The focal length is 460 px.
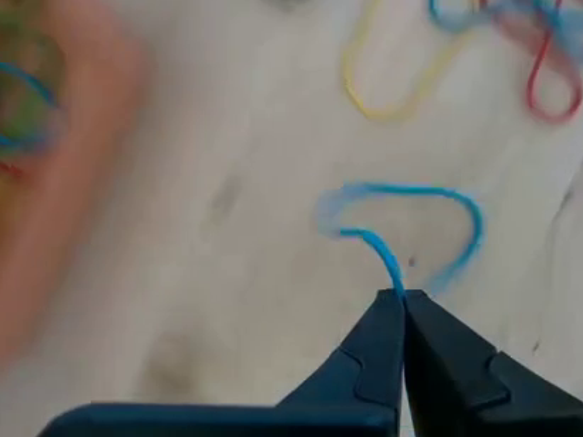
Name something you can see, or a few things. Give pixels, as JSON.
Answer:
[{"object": "blue rubber band", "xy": [414, 226]}]

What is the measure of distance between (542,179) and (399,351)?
0.517 ft

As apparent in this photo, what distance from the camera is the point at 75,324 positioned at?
22.0cm

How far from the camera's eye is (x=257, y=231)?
20.9 centimetres

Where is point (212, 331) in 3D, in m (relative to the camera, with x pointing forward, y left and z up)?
(0.213, 0.035, -0.051)

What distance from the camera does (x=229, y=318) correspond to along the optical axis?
0.212 metres

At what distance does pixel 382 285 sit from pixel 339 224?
33 millimetres

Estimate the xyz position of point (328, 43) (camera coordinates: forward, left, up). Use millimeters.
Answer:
(203, -17, 77)

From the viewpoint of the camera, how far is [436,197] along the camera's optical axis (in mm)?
199

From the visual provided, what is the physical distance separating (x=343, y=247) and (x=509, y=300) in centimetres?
7.9

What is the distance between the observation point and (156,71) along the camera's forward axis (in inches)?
8.36

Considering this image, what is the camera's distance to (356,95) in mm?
202

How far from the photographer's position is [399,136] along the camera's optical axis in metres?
0.200

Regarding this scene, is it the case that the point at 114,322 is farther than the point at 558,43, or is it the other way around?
the point at 114,322

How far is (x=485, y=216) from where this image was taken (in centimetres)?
19.6

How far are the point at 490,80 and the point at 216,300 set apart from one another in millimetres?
156

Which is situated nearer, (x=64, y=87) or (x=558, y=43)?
(x=558, y=43)
